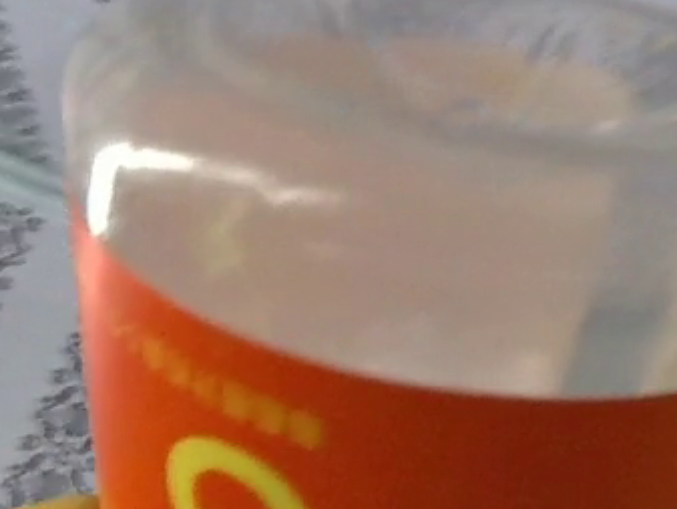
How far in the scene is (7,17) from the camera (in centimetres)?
51.0

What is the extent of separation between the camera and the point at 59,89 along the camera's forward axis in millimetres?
585

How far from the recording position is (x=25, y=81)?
59.0cm

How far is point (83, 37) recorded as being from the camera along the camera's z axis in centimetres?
48.0
